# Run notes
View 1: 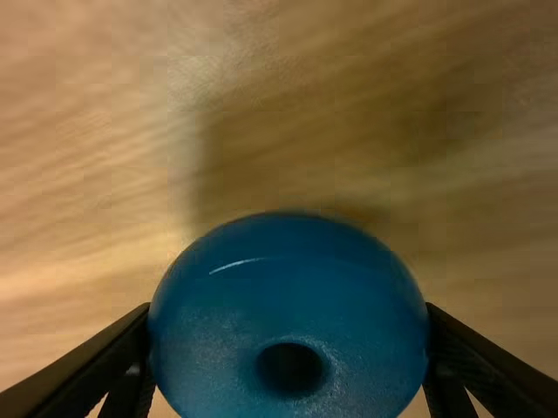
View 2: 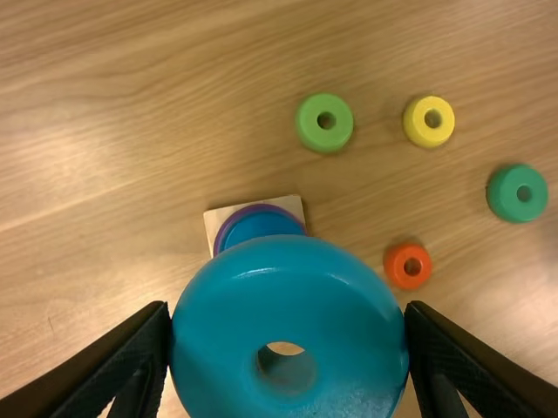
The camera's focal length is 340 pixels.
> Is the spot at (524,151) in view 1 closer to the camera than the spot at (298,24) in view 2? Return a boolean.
true
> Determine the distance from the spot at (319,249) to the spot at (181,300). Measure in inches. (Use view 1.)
1.2 inches
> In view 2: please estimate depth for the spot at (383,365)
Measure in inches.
3.1 inches
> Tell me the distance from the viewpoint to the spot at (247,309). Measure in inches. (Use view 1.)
2.7 inches
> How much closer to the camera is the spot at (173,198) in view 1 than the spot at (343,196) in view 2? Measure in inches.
8.6 inches
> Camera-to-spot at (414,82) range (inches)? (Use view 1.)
3.3 inches
